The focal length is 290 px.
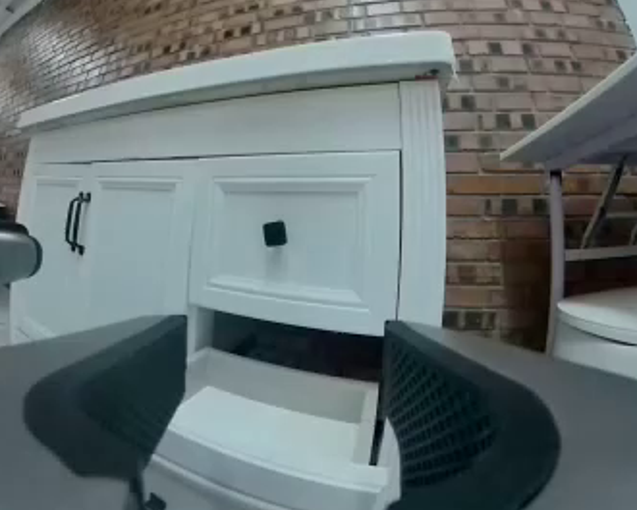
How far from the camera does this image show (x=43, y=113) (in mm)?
458

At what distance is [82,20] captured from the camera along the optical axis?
1165mm

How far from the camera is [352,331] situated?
35.0cm

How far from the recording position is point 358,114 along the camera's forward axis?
1.103 feet

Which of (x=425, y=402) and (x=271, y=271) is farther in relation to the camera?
(x=271, y=271)

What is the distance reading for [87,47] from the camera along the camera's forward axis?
113.1 cm

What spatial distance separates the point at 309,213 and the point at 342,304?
116 mm

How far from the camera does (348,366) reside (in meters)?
0.76

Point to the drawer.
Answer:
(267, 481)

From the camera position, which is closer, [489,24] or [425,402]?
[425,402]

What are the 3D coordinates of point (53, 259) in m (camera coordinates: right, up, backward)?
(-0.579, -0.045, -0.504)

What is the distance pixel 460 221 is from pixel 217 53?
3.396ft

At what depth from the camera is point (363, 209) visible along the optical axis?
1.120 ft

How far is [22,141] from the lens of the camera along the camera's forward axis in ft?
4.46

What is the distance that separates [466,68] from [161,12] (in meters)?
1.39

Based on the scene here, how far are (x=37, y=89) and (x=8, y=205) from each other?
90.3cm

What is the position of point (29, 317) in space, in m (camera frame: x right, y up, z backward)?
(-0.693, -0.203, -0.536)
